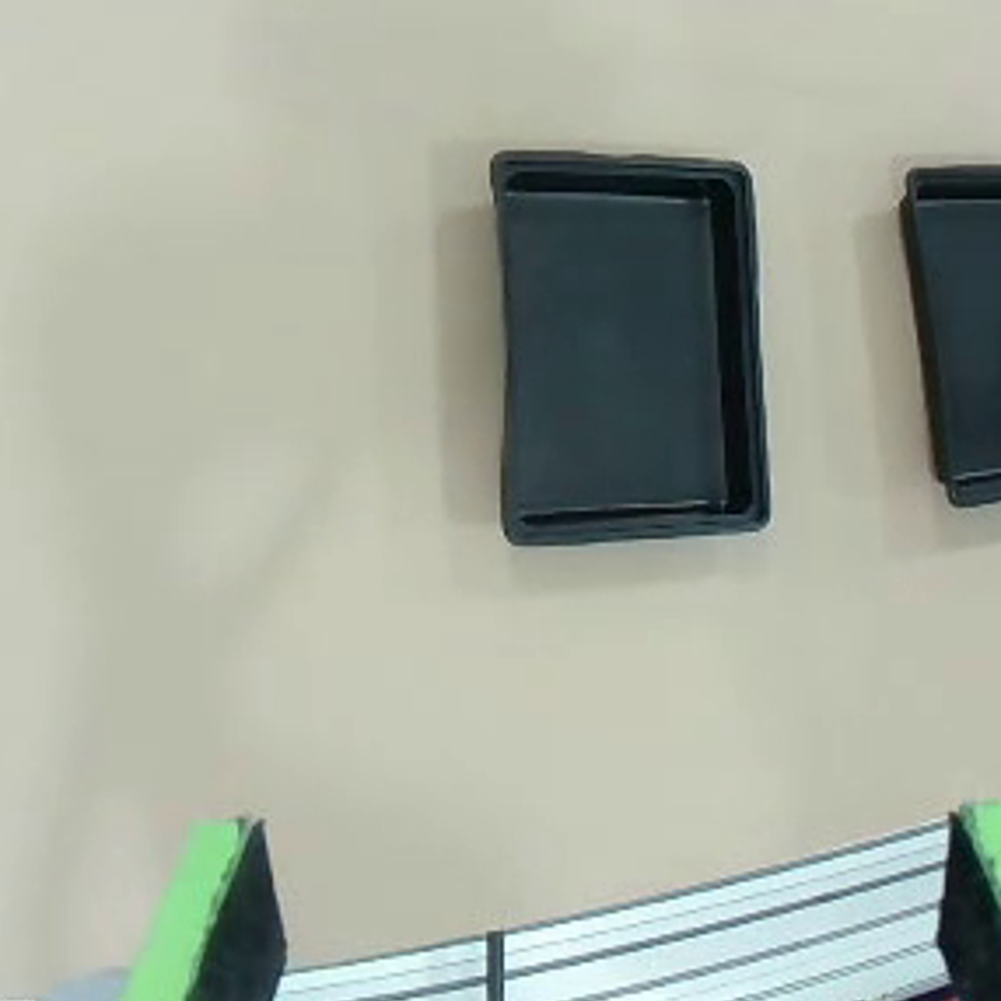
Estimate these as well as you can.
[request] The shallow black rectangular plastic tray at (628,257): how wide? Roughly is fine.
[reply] 5 inches
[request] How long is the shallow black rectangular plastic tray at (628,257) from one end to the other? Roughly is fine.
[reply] 7 inches
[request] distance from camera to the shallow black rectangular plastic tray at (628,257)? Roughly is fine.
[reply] 25 inches
